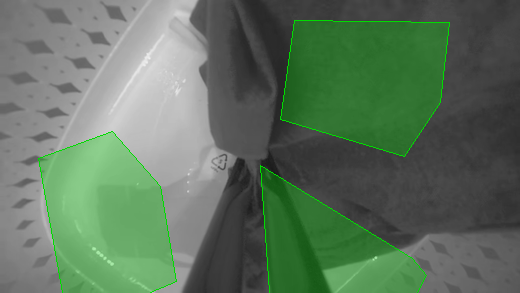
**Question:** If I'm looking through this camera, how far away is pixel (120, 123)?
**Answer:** 11.1 cm

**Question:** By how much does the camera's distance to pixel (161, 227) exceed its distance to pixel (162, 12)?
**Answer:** 3.4 cm

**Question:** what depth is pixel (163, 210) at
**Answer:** 12.6 cm

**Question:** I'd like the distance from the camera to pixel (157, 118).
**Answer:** 11.3 cm

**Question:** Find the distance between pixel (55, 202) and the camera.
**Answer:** 10.5 cm

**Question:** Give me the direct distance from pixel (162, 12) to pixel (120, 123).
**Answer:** 6.4 cm

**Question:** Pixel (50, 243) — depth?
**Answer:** 9.7 cm

